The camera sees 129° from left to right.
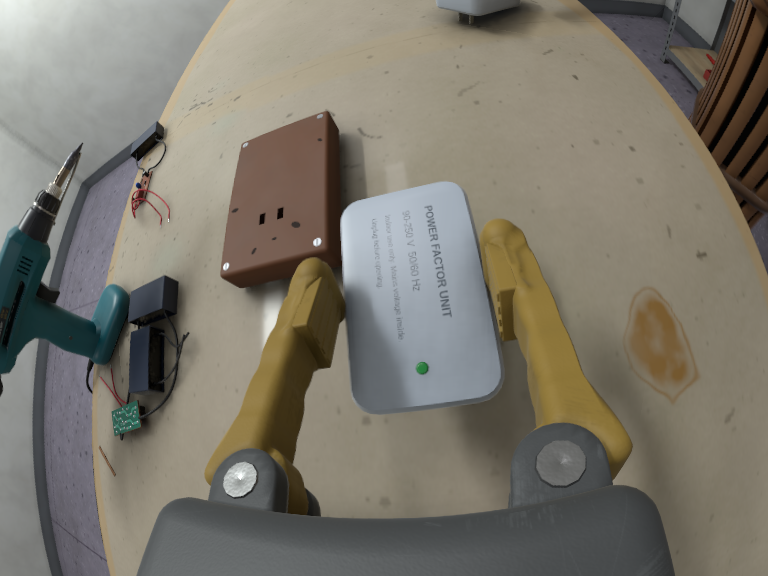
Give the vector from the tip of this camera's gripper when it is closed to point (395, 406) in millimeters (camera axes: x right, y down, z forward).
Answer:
(-5, 51, -11)

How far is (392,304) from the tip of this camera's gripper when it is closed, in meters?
0.015

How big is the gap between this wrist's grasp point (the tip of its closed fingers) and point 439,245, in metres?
0.018

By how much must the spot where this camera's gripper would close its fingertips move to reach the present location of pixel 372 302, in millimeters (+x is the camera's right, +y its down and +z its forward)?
(-14, 12, 5)

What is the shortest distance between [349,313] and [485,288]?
5.6cm

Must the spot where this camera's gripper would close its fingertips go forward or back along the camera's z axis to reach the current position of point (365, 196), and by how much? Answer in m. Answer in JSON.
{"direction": "forward", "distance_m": 0.102}

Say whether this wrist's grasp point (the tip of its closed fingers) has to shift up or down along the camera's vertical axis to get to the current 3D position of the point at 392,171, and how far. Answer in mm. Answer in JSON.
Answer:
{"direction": "up", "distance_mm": 78}

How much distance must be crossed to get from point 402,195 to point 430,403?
3.63 inches

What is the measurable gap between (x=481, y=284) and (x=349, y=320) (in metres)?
0.056

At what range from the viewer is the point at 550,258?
7.33 inches

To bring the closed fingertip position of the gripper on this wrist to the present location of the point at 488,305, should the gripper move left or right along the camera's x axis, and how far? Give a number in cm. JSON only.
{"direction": "right", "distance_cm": 3.1}

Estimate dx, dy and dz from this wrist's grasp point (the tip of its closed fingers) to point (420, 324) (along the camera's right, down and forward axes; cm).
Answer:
(0.4, 2.1, -0.4)

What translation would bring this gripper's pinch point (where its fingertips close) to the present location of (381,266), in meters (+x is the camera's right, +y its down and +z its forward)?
(-0.011, -0.003, 0.009)

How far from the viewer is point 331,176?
22.4cm

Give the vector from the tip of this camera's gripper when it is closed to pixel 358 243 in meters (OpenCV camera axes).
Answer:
(-0.021, -0.013, 0.016)

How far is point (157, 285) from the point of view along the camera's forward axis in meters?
0.249

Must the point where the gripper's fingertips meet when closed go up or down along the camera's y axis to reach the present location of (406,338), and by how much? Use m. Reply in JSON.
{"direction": "down", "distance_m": 0.026}

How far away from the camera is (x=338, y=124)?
273mm

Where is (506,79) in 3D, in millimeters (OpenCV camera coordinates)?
(106, -180, 243)

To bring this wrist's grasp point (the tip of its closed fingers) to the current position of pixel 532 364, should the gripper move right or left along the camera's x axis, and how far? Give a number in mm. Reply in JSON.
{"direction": "right", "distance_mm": 25}
